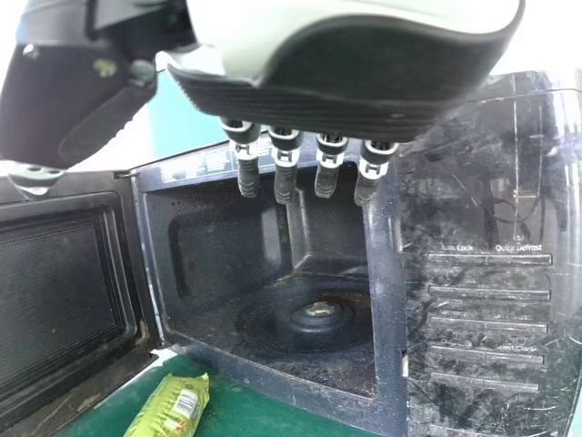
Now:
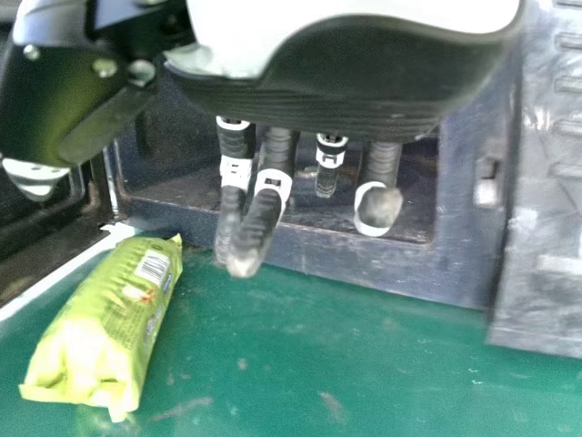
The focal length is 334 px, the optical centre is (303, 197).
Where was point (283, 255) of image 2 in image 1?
[280, 393]
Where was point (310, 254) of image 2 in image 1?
[298, 395]
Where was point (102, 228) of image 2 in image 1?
[152, 352]
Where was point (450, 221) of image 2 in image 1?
[385, 386]
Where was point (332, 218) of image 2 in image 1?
[316, 367]
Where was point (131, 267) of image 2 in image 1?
[170, 404]
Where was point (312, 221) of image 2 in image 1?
[300, 371]
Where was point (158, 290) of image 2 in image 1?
[188, 421]
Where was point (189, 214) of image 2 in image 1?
[215, 354]
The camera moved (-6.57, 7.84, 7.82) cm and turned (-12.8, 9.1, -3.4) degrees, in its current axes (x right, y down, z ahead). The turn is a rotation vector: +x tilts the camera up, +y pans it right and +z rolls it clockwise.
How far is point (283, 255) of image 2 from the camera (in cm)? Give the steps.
Match in image 1: (280, 393)
Lens distortion: too large to triangulate
Estimated depth: about 24.3 cm
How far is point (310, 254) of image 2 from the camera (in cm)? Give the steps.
Match in image 1: (298, 395)
Lens distortion: too large to triangulate
Estimated depth: about 23.1 cm
